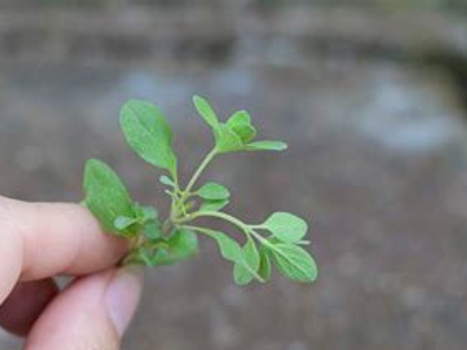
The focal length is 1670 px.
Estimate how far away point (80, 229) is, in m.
0.375
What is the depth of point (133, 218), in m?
0.371
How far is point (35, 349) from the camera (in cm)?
36.4
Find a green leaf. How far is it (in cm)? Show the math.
Location: (106, 196)
Edges: (90, 160), (126, 236)
Apparent size = √((126 - 90)² + (236 - 160)²) = 84 px
Physical size ≈ 1.9 cm
Depth = focal length · physical size / apparent size = 1670 · 1.9 / 84 = 37.8 cm
